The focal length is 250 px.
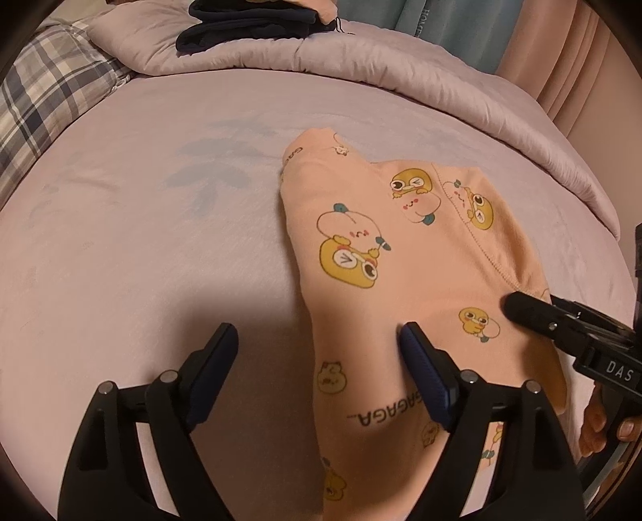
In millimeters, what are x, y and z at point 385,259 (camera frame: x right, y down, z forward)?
(29, -1, 112)

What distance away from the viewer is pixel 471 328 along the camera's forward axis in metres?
0.115

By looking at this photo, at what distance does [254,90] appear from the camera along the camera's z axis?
25.0cm

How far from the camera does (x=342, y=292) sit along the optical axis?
95 mm

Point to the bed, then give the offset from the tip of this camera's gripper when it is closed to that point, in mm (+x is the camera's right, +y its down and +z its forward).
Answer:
(121, 247), offset (-127, -43, -13)

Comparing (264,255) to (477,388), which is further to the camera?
(264,255)

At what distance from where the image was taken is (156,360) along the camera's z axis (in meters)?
0.093

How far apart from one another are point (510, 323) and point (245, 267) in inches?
6.57

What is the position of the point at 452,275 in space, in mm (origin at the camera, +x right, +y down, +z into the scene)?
(75, 9, 128)

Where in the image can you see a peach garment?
(401, 281)

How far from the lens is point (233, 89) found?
0.814 ft

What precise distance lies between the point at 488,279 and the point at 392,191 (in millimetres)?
85

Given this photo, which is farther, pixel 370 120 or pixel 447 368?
pixel 370 120

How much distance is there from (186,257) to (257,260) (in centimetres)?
4.2

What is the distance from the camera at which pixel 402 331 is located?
0.098m

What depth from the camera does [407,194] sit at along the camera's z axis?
148 millimetres

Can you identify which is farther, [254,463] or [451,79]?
[451,79]

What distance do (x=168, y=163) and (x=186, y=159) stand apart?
1.6 cm

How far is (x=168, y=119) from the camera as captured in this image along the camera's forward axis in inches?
7.75
